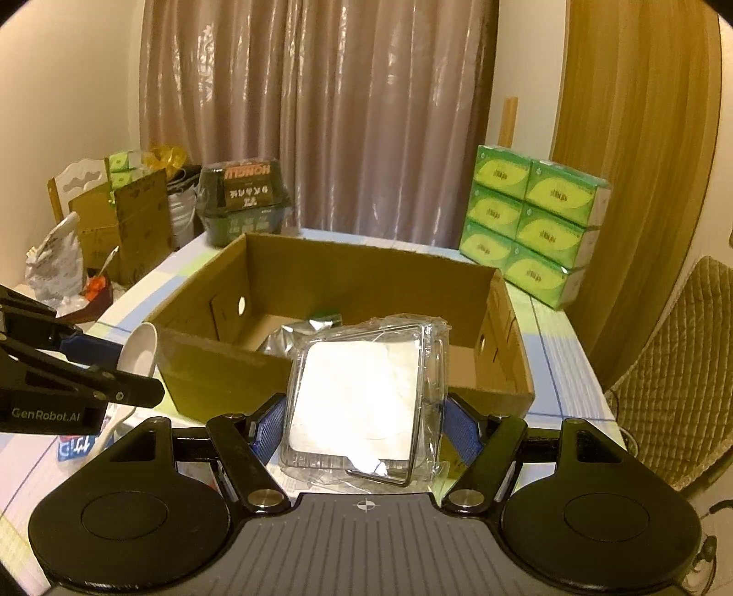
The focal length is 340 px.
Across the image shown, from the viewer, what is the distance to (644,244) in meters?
0.641

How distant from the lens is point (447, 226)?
1560mm

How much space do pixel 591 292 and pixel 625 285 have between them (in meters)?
0.110

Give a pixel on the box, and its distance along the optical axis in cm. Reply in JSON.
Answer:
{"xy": [215, 361], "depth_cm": 26.0}

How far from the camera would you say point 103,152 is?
52.63 inches

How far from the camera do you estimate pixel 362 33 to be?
1122 millimetres

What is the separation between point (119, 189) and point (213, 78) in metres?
0.807

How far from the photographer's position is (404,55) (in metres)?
1.150

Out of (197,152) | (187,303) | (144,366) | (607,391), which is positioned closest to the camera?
(144,366)

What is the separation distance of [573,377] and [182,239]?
1684 millimetres

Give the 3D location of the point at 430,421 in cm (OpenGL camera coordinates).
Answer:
(2.3, -3.7, -11.7)

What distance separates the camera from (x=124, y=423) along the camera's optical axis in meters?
0.242

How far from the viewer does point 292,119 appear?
1328 mm

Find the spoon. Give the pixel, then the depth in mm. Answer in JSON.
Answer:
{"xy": [140, 349], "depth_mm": 186}

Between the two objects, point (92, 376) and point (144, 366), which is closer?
point (92, 376)

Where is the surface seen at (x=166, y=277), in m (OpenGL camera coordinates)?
(-0.375, 0.073, -0.569)

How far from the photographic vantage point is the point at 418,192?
1.499m

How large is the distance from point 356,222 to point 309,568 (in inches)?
66.90

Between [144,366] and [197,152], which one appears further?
[197,152]
